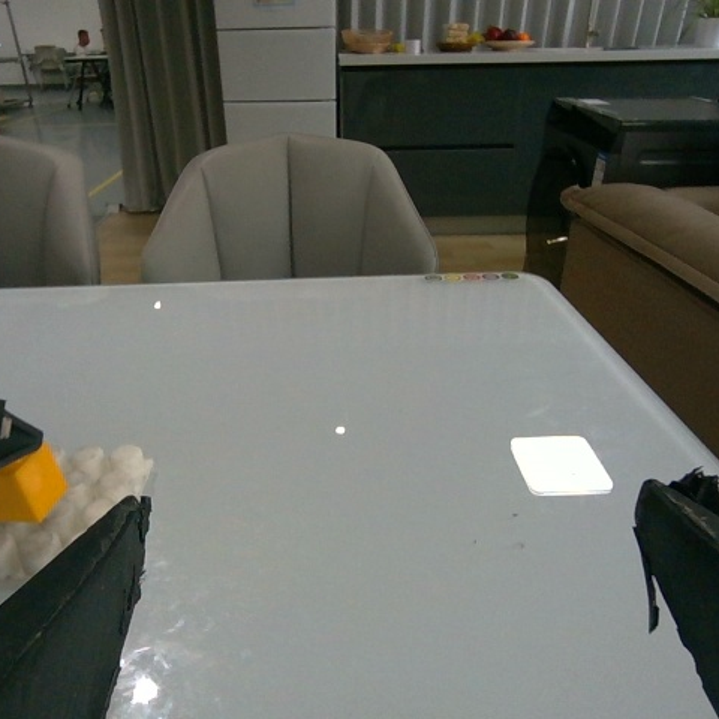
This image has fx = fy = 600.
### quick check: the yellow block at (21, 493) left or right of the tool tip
Left.

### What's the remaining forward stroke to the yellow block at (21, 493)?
About 20.7 centimetres.

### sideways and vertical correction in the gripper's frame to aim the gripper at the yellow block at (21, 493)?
19.5 centimetres left; 18.7 centimetres down.

